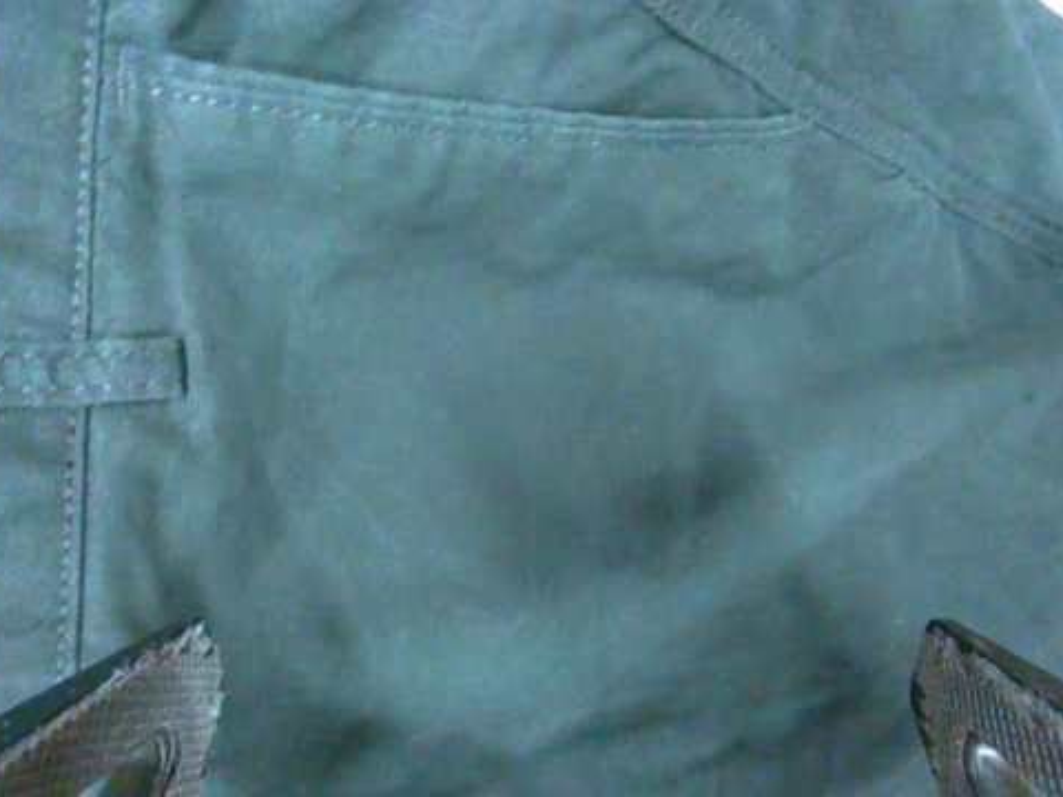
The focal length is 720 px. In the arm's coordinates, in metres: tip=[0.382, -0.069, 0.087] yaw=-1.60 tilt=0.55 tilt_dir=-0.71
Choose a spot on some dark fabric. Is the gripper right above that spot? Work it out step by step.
Dark fabric: at (720, 317)
Spot straight below the gripper: (439, 523)
Gap right in the picture ≈ 0.083 m
Gap up in the picture ≈ 0.054 m
Picture right, in the arm's axes = (cos(yaw), sin(yaw)) = (cos(-1.60), sin(-1.60)) = (-0.029, -1.000)
Picture up, in the arm's axes = (-sin(yaw), cos(yaw)) = (1.000, -0.029)
Move = gap right * picture right + gap up * picture up = 0.083 * (-0.029, -1.000) + 0.054 * (1.000, -0.029) = (0.052, -0.085) m
Goal = tip + move = (0.382, -0.069) + (0.052, -0.085) = (0.434, -0.154) m
Distance to move = sqrt(0.052^2 + (-0.085)^2) = 0.100 m
Lined up (within 0.02 m)? 0.100 >= 0.02, so no
